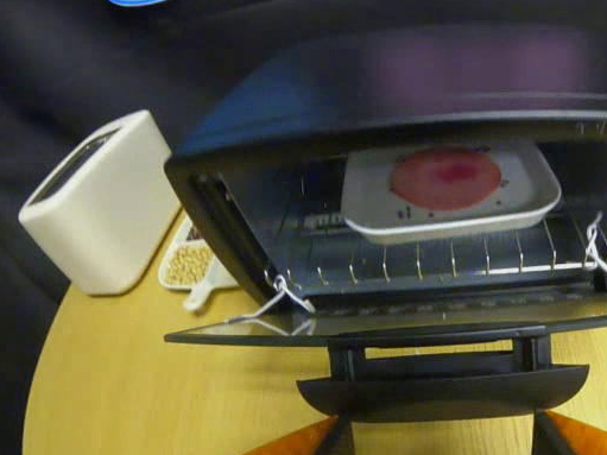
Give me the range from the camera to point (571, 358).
about 20.6 cm

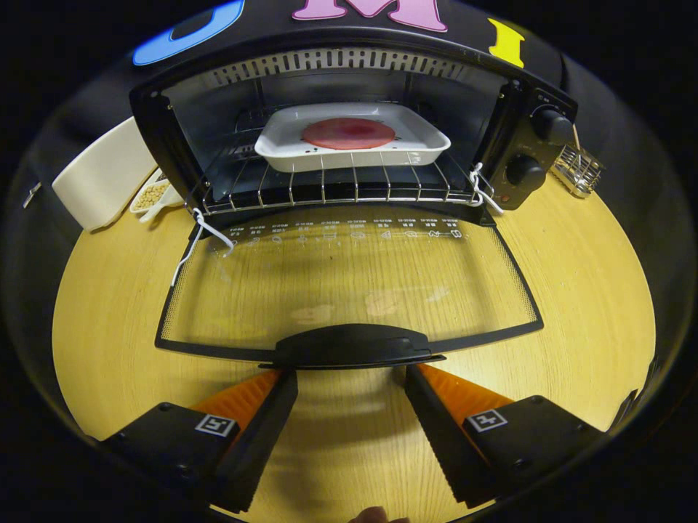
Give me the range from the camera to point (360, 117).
about 21.3 cm

